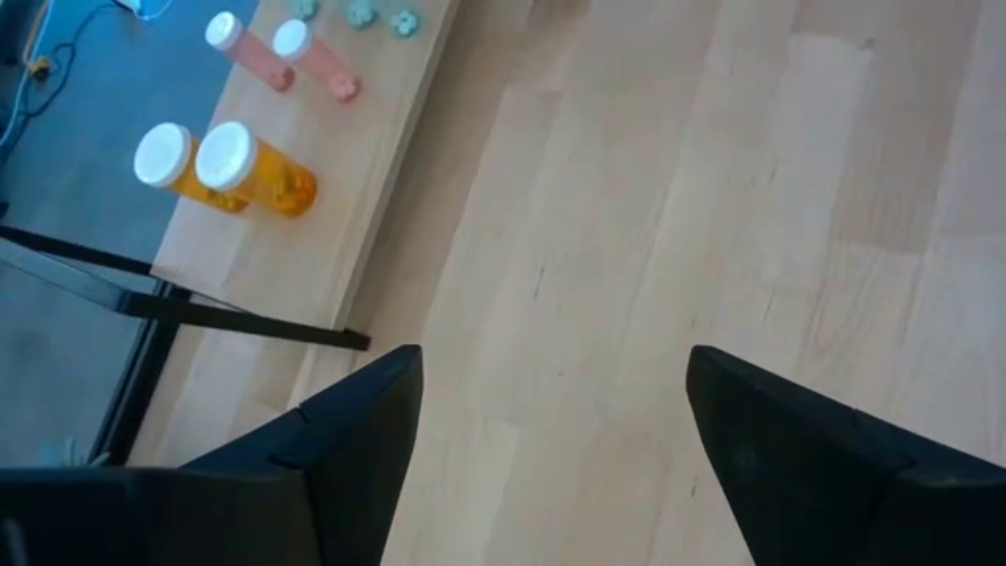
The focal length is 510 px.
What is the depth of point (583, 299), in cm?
33.4
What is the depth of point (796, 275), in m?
0.294
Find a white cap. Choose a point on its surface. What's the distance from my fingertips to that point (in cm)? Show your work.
Where the fingertips would meet: at (554, 377), depth: about 11.0 cm
White cap: at (228, 148), depth: about 31.6 cm
Ahead = object depth - fingertip depth = 31.6 - 11.0 = 20.6 cm
Right of the fingertips: about -18.4 cm
Down from the fingertips: about -10.6 cm
Distance = sqrt(ahead^2 + right^2 + down^2) = sqrt(20.6^2 + (-18.4)^2 + (-10.6)^2) = 29.6 cm
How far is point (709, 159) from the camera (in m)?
0.326
